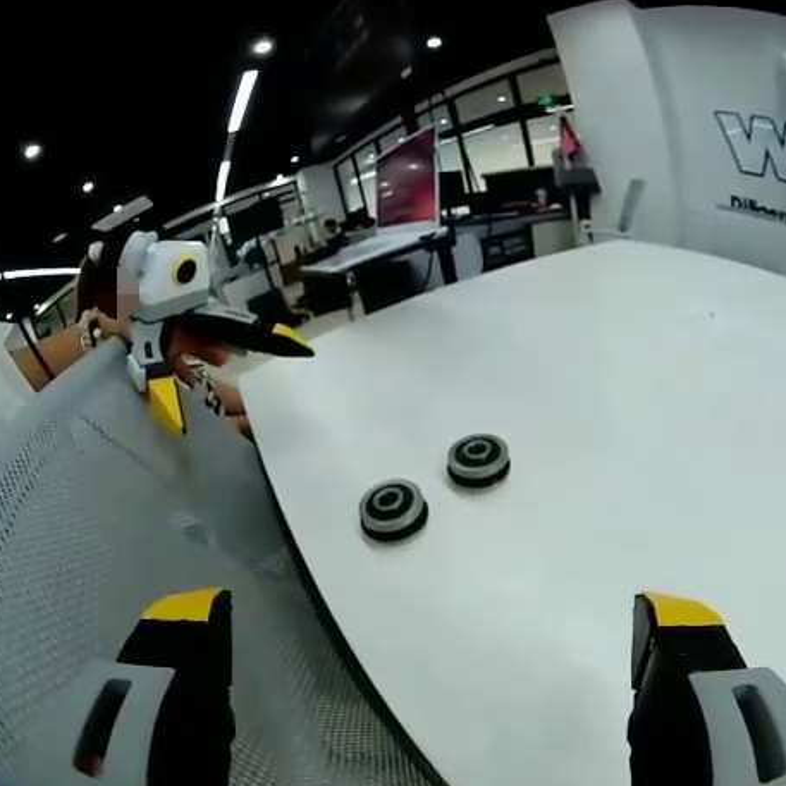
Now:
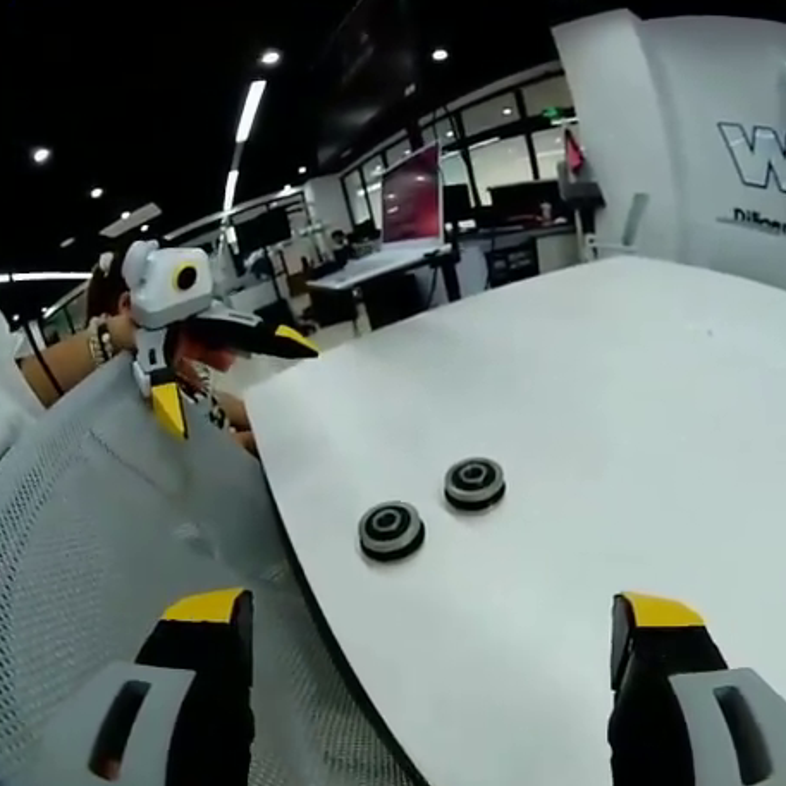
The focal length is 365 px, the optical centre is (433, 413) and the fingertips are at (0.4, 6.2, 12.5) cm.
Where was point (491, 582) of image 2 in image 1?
[497, 562]
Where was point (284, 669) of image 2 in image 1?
[281, 662]
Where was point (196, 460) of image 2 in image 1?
[193, 449]
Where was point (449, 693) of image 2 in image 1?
[459, 682]
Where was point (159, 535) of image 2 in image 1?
[152, 523]
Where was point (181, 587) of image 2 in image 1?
[172, 578]
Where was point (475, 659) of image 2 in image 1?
[485, 644]
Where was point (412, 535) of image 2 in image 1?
[415, 514]
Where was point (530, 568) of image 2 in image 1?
[538, 547]
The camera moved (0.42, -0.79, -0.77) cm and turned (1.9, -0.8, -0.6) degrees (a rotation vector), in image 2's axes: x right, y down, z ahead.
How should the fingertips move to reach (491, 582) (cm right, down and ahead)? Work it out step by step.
In image 1: (497, 562)
Lens distortion: significant, but it mostly cancels in the depth
With the camera's turn undone = (497, 562) rotated by (-1.9, 0.8, 0.6) degrees = (502, 577)
Disparity in x = 502 - 491 = 11 px
Pixels from centre = 502 - 433 = 69 px
Depth = (focal length · move right - pixels from centre · move ahead) / disparity = (365 · 0.42 - 69 · (-0.77)) / 11 = (153.3 - (-53.13)) / 11 = 206.43 / 11 = 18.8 cm
Right of the camera ≈ 3.2 cm
Down from the camera ≈ 9.6 cm
From the fingertips = (right, down, depth) - fingertips = (3.2, 9.6, 18.8) - (0.4, 6.2, 12.5) = (2.8, 3.4, 6.3) cm
Would closing now pinch that exact spot? no
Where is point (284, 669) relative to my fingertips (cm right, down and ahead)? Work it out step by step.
In image 1: (281, 662)
Lens distortion: too large to triangulate
Estimated depth ≈ 15.7 cm
Right of the camera ≈ -8.5 cm
Down from the camera ≈ 14.6 cm
From the fingertips = (right, down, depth) - fingertips = (-8.5, 14.6, 15.7) - (0.4, 6.2, 12.5) = (-8.9, 8.4, 3.2) cm
Would closing now pinch that exact spot? no
